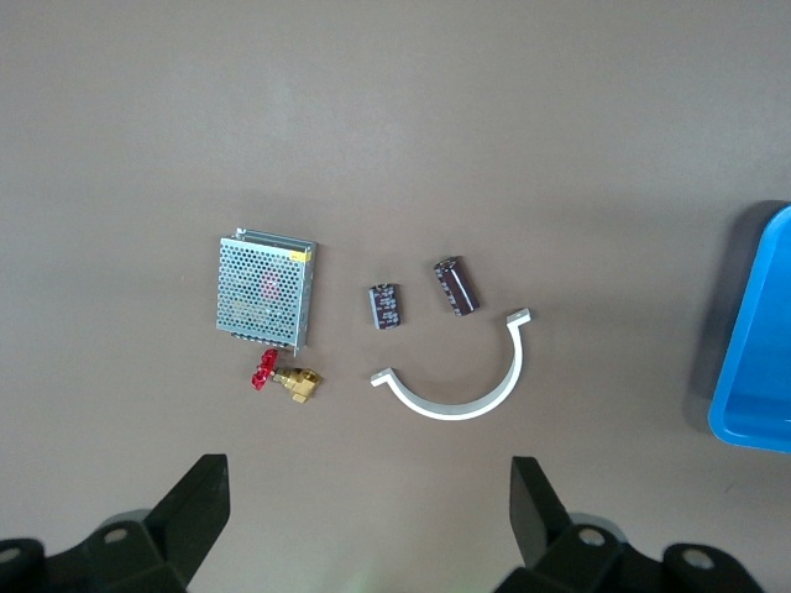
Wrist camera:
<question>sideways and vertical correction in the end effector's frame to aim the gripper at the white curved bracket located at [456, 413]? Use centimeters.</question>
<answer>The gripper should go 7.8 cm to the right and 10.5 cm down.</answer>
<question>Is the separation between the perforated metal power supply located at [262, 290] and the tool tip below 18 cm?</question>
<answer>No.</answer>
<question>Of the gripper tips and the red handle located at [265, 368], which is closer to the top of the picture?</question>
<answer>The red handle located at [265, 368] is closer to the top edge than the gripper tips.</answer>
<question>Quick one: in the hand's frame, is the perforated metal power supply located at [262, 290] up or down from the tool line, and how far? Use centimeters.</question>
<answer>Shift 4.1 cm up.</answer>
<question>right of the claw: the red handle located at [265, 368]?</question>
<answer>No.</answer>
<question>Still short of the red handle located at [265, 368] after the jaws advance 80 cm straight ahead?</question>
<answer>No.</answer>
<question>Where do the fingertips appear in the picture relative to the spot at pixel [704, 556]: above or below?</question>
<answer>In the picture, the fingertips are above the spot at pixel [704, 556].</answer>
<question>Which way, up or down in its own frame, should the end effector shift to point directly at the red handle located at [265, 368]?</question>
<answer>To aim directly at the red handle located at [265, 368], the end effector must shift, in its own frame, down.</answer>
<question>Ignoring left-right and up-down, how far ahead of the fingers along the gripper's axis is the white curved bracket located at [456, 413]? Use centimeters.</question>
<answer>Estimated 39.7 cm.</answer>
